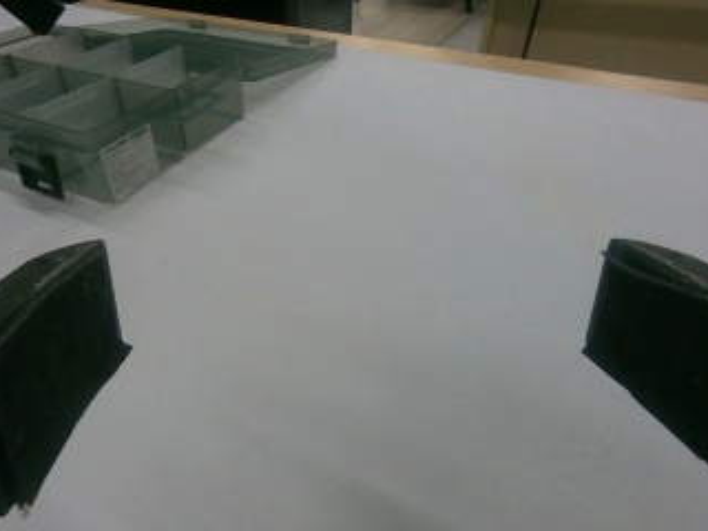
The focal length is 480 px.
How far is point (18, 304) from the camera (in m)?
0.065
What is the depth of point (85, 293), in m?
0.079
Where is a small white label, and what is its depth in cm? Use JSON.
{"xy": [127, 158], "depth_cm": 24.7}
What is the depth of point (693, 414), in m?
0.069
